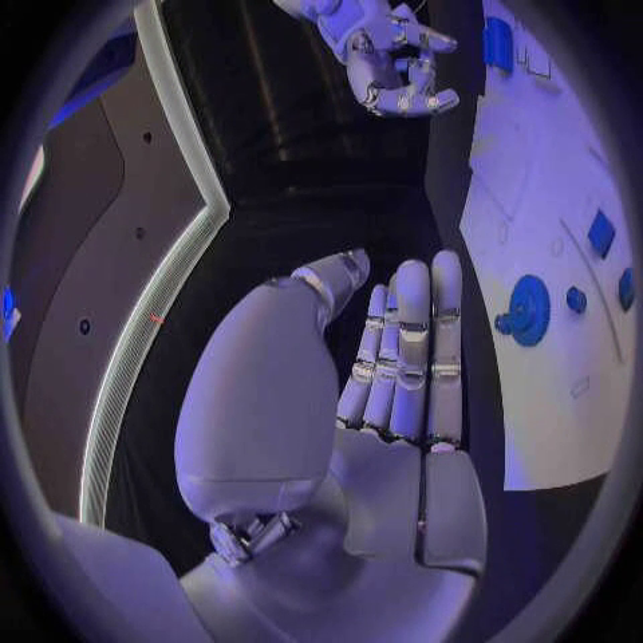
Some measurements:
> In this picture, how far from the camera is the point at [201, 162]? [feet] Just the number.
5.0
